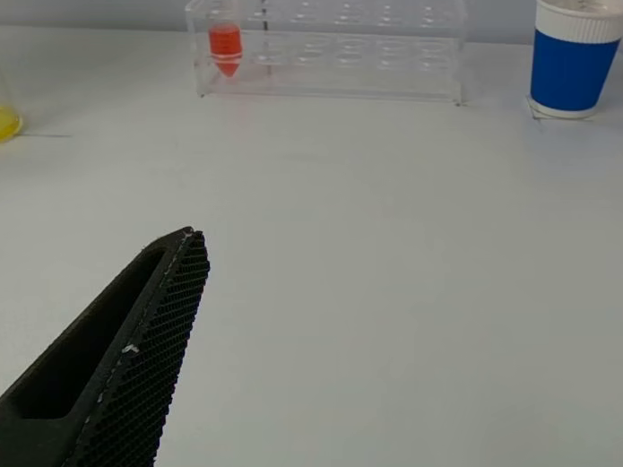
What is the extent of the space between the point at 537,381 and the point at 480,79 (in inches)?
14.92

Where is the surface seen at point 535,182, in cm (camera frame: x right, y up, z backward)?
(16.1, 3.7, -40.5)

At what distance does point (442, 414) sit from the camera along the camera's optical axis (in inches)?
9.83

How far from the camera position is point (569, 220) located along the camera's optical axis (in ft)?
1.20

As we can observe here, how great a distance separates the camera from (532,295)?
12.21 inches

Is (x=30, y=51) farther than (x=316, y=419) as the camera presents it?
Yes

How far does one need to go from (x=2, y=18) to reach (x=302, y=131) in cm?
45.8

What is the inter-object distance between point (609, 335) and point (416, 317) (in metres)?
0.10

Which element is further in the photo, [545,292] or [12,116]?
[12,116]

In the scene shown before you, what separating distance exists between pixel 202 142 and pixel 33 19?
38.7 centimetres

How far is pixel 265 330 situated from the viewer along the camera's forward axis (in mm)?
300

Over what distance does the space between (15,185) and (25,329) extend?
154 millimetres

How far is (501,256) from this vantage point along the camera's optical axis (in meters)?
0.34

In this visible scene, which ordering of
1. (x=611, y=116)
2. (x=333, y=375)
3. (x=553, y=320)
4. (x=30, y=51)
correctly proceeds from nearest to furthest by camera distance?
(x=333, y=375), (x=553, y=320), (x=611, y=116), (x=30, y=51)

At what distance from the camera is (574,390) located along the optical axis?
256 millimetres

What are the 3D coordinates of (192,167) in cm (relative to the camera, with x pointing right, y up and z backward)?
(-8.5, 4.8, -44.0)

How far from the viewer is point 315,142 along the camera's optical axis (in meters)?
0.47

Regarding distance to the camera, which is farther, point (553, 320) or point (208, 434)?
point (553, 320)

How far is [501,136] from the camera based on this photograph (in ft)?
1.52

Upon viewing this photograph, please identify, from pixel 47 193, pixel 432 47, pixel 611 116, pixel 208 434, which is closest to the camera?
pixel 208 434

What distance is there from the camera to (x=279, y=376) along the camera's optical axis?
27.4cm

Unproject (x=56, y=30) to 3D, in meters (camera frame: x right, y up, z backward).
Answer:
(-0.285, 0.227, -0.707)

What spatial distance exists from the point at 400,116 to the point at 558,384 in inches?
11.68
